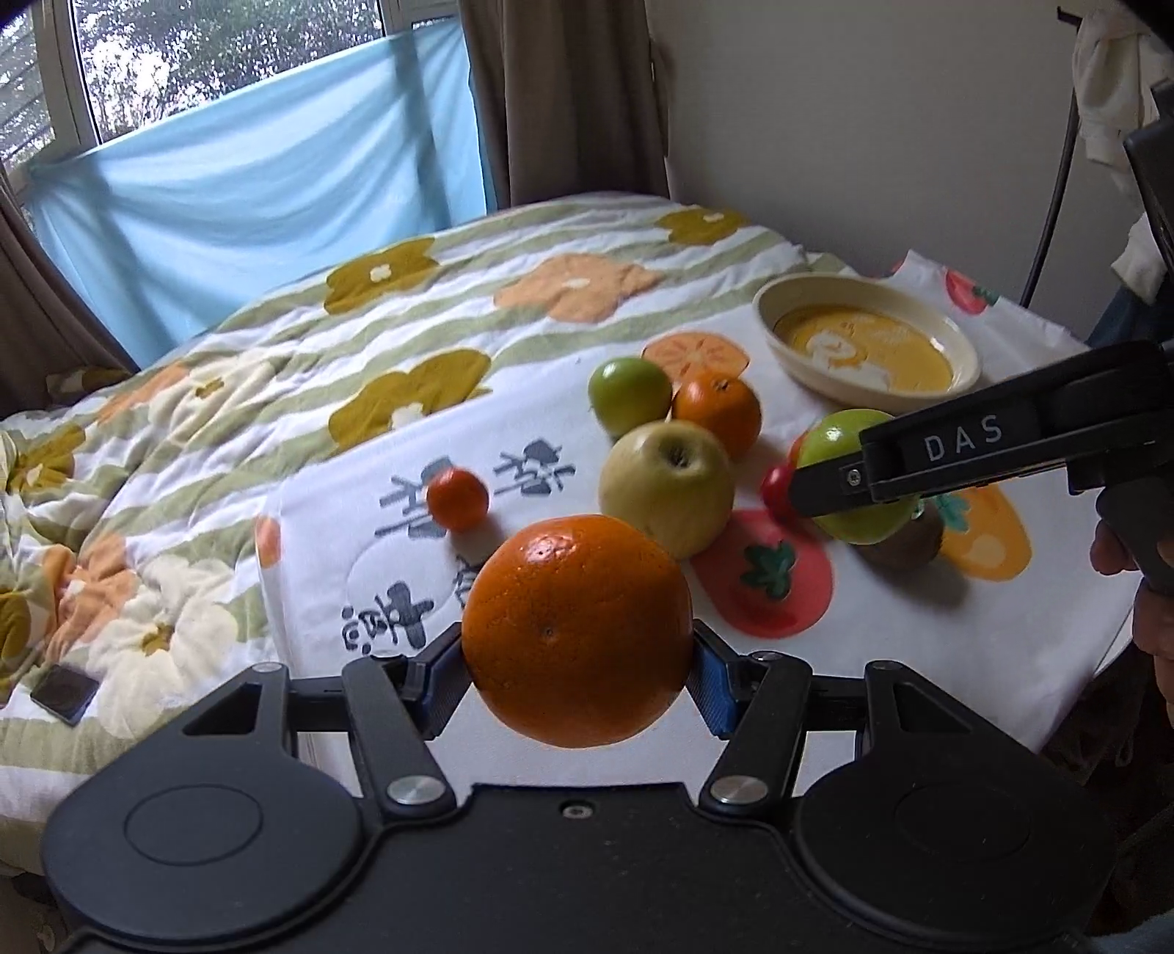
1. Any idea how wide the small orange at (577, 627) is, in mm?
53 mm
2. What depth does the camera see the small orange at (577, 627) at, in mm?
114 mm
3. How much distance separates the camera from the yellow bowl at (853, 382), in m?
0.331 m
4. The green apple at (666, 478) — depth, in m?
0.259 m
